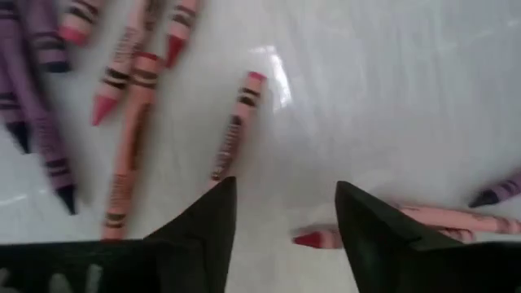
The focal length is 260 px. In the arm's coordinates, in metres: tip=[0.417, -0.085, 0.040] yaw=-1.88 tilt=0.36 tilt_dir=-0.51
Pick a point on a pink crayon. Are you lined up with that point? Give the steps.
Pink crayon: pixel (234, 129)
Going straight down, the gripper lands at: (284, 186)
Gap right in the picture ≈ -0.023 m
Gap up in the picture ≈ 0.026 m
Picture right, in the arm's axes = (cos(yaw), sin(yaw)) = (cos(-1.88), sin(-1.88)) = (-0.304, -0.953)
Picture up, in the arm's axes = (-sin(yaw), cos(yaw)) = (0.953, -0.304)
Move = gap right × picture right + gap up × picture up = -0.023 × (-0.304, -0.953) + 0.026 × (0.953, -0.304) = (0.032, 0.014) m
Goal = tip + move = (0.417, -0.085) + (0.032, 0.014) = (0.449, -0.071) m
Length of the move = √(0.032² + 0.014²) = 0.035 m
Lined up (within 0.02 m)? 0.035 ≥ 0.02, so no
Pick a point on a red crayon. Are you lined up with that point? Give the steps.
Red crayon: pixel (317, 238)
Going straight down, the gripper lands at: (284, 186)
Gap right in the picture ≈ 0.015 m
Gap up in the picture ≈ -0.024 m
Picture right, in the arm's axes = (cos(yaw), sin(yaw)) = (cos(-1.88), sin(-1.88)) = (-0.304, -0.953)
Picture up, in the arm's axes = (-sin(yaw), cos(yaw)) = (0.953, -0.304)
Move = gap right × picture right + gap up × picture up = 0.015 × (-0.304, -0.953) + (-0.024) × (0.953, -0.304) = (-0.027, -0.007) m
Goal = tip + move = (0.417, -0.085) + (-0.027, -0.007) = (0.390, -0.092) m
Length of the move = √((-0.027)² + (-0.007)²) = 0.028 m
Lined up (within 0.02 m)? 0.028 ≥ 0.02, so no
